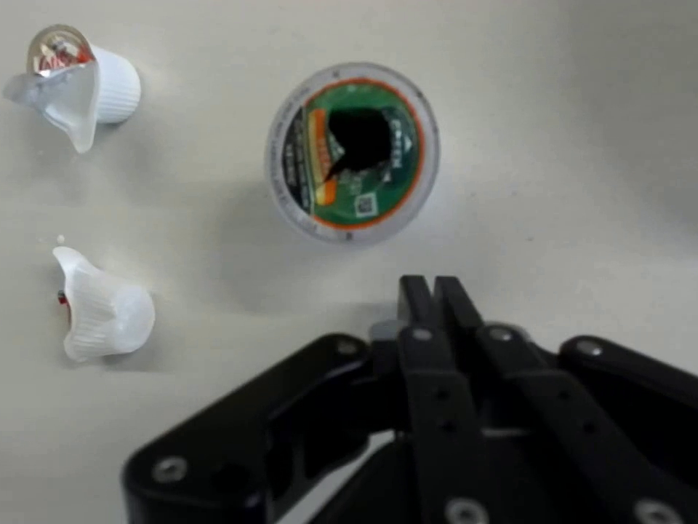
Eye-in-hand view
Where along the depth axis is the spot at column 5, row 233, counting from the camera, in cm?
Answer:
24.1 cm
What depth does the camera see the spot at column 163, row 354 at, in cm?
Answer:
21.8 cm
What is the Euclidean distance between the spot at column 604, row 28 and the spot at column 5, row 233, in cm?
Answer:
25.4 cm
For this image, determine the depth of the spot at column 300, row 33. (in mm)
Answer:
193 mm
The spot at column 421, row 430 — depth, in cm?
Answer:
8.8 cm
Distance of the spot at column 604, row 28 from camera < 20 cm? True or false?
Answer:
true
